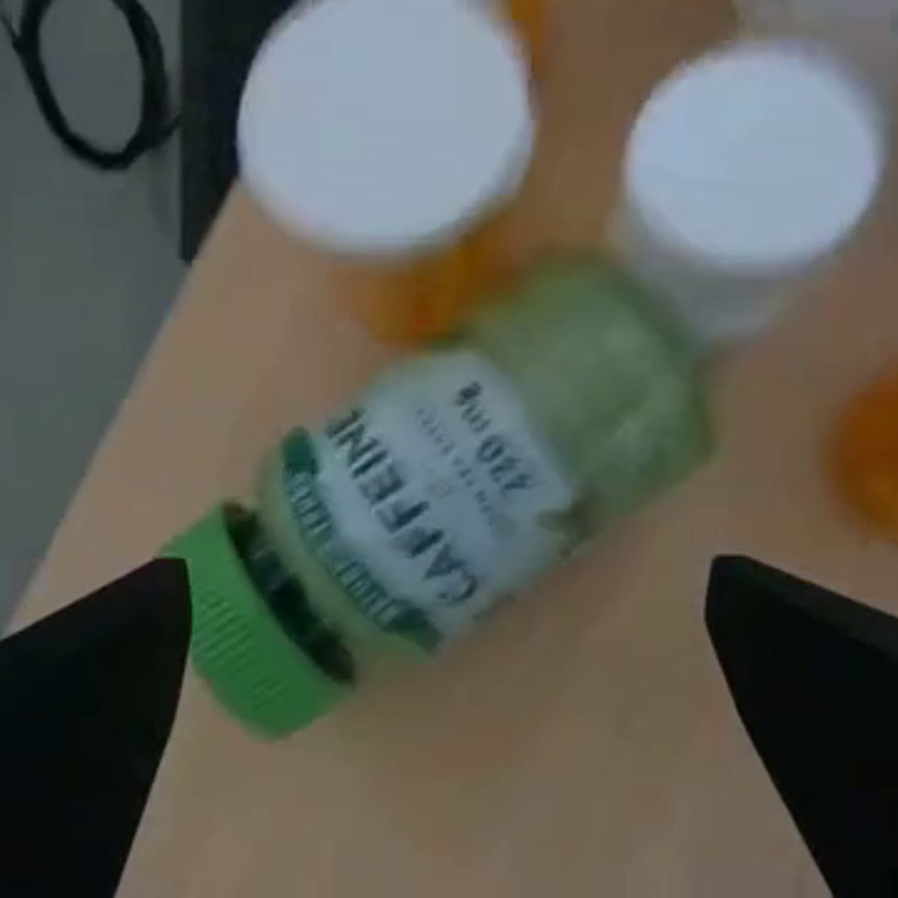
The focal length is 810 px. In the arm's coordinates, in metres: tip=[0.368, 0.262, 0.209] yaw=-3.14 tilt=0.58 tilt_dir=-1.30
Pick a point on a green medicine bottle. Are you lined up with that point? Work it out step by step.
Green medicine bottle: pixel (452, 500)
Going straight down, the gripper lands at: (459, 600)
Offset right in the image: about 0.000 m
Offset up in the image: about 0.014 m
Image right, in the arm's axes = (cos(yaw), sin(yaw)) = (cos(-3.14), sin(-3.14)) = (-1.000, -0.002)
Image up, in the arm's axes = (-sin(yaw), cos(yaw)) = (0.002, -1.000)
Move = offset right * image right + offset up * image up = 0.000 * (-1.000, -0.002) + 0.014 * (0.002, -1.000) = (0.000, -0.014) m
Goal = tip + move = (0.368, 0.262) + (0.000, -0.014) = (0.368, 0.248) m
Length of the move = sqrt(0.000^2 + (-0.014)^2) = 0.014 m
Lined up (within 0.02 m)? 0.014 < 0.02, so yes
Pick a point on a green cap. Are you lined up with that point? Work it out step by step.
Green cap: pixel (248, 634)
Going straight down, the gripper lands at: (459, 600)
Offset right in the image: about -0.033 m
Offset up in the image: about -0.006 m
Image right, in the arm's axes = (cos(yaw), sin(yaw)) = (cos(-3.14), sin(-3.14)) = (-1.000, -0.002)
Image up, in the arm's axes = (-sin(yaw), cos(yaw)) = (0.002, -1.000)
Move = offset right * image right + offset up * image up = -0.033 * (-1.000, -0.002) + (-0.006) * (0.002, -1.000) = (0.033, 0.006) m
Goal = tip + move = (0.368, 0.262) + (0.033, 0.006) = (0.401, 0.268) m
Length of the move = sqrt(0.033^2 + 0.006^2) = 0.034 m
Lined up (within 0.02 m)? 0.034 >= 0.02, so no
